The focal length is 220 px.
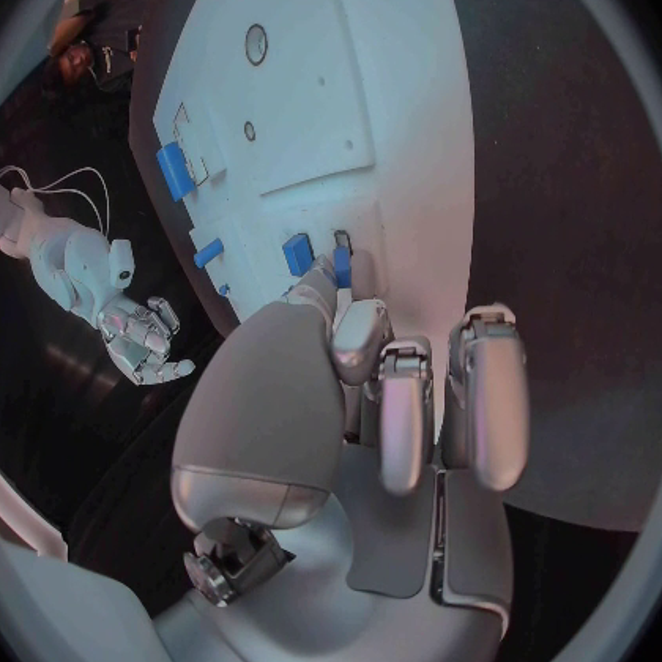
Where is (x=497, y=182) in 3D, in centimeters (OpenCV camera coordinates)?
(7.9, -5.5, 7.3)

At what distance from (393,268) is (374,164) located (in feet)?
0.178

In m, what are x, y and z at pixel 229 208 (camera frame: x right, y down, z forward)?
(-0.113, -0.109, 0.206)

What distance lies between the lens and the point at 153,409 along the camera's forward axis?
2.769ft

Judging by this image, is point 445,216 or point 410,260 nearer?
point 445,216

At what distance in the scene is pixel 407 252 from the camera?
12.2 centimetres

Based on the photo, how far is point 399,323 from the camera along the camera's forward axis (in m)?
0.159

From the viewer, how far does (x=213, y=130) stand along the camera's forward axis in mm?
148

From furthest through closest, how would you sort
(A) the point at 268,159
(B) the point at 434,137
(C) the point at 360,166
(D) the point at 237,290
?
1. (D) the point at 237,290
2. (A) the point at 268,159
3. (C) the point at 360,166
4. (B) the point at 434,137

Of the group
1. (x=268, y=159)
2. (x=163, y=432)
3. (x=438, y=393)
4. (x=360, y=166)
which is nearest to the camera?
(x=360, y=166)

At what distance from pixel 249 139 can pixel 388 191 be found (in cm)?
11.0

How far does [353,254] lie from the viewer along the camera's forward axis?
134 mm

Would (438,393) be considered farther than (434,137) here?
Yes

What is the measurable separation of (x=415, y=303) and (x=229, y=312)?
15.95 inches

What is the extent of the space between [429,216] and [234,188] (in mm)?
182

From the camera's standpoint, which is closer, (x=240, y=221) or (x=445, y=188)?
(x=445, y=188)

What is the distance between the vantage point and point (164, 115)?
169mm

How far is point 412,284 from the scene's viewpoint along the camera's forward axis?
133mm

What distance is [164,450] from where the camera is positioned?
68.0 centimetres

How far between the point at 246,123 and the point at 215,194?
0.113 m

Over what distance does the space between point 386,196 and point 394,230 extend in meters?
0.017

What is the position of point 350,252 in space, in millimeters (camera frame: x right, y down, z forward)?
(13, -41, 136)

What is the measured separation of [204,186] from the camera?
212 mm
